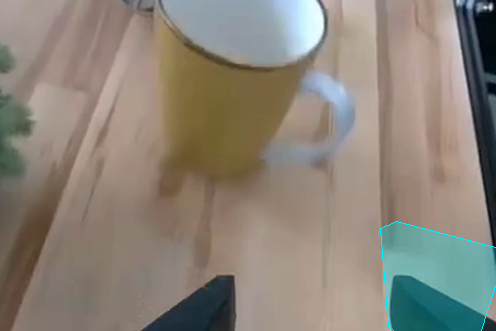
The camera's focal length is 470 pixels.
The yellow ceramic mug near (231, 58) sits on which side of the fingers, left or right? Left
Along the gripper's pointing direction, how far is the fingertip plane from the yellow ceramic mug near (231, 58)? 15.0 centimetres
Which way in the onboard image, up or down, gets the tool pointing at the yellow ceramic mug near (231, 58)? Up
